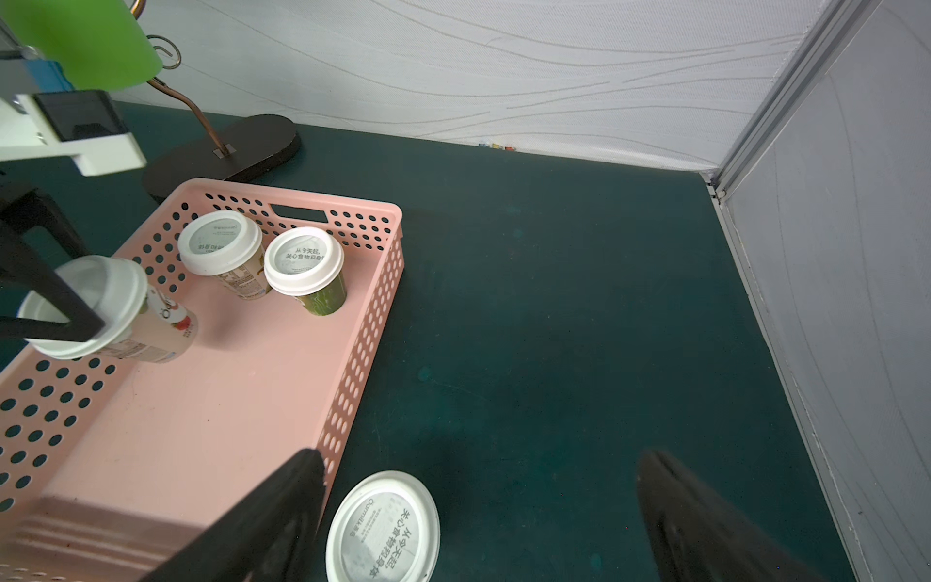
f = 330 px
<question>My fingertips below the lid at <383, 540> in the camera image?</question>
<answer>No</answer>
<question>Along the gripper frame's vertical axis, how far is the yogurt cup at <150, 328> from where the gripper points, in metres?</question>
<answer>0.057 metres down</answer>
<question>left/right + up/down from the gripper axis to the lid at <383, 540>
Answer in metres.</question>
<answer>0.060 metres to the left; 0.142 metres down</answer>
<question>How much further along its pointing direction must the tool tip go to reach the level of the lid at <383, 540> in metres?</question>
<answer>Approximately 0.055 metres</answer>
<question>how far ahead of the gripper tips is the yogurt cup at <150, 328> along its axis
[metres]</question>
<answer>Approximately 0.153 metres</answer>
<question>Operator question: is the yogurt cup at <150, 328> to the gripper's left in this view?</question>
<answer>Yes</answer>
